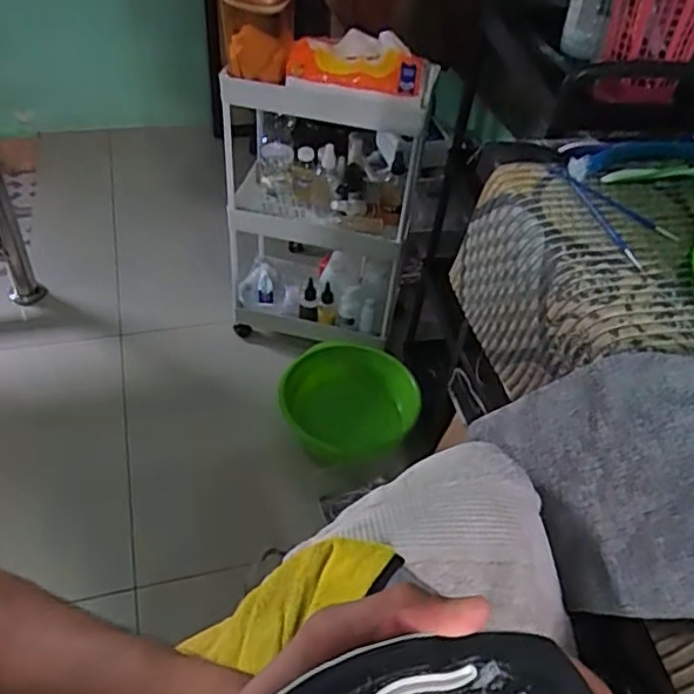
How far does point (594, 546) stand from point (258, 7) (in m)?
0.907

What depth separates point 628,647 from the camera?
2.129 feet

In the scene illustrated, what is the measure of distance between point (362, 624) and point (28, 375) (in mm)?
1492

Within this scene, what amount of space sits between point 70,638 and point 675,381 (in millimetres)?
428

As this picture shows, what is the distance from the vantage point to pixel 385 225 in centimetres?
135.6

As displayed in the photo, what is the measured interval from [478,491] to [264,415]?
1.072m

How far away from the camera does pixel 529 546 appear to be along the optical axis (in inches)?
20.74

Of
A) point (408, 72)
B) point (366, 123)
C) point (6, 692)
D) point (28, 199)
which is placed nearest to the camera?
point (6, 692)

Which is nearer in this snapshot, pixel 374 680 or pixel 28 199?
pixel 374 680

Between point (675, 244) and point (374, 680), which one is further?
point (675, 244)

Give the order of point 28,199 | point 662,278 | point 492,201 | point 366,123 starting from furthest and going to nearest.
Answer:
point 28,199
point 366,123
point 492,201
point 662,278

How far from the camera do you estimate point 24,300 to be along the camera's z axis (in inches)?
64.96

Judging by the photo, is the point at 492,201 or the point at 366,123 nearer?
the point at 492,201

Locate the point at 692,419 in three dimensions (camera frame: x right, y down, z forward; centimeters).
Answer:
(24.6, 5.1, 46.5)

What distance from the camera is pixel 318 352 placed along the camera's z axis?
1395 millimetres

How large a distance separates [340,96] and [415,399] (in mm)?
586

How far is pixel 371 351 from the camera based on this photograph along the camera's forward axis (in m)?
1.381

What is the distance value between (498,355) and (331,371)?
2.387 ft

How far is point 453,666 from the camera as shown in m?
0.223

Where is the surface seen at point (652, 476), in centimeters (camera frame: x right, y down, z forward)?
(22.5, 9.5, 48.1)

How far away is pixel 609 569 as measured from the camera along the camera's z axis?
52.9 centimetres

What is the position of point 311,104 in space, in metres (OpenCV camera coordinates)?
(-0.062, -0.421, 1.136)

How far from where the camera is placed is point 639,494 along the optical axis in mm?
492
